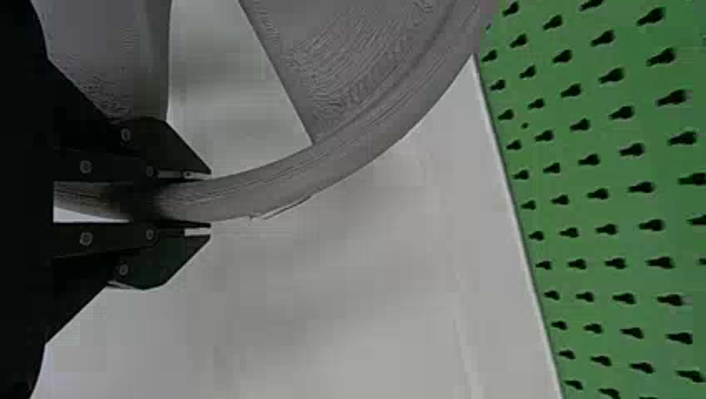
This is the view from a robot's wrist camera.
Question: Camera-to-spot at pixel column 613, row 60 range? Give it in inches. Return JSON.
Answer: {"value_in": 17.9}

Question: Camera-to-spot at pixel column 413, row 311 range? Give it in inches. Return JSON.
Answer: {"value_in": 16.8}

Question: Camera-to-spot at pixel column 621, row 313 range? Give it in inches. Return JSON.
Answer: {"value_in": 19.7}

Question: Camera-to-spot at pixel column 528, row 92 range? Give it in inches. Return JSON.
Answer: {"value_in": 21.4}

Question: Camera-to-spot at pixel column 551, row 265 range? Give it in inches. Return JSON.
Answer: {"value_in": 22.3}

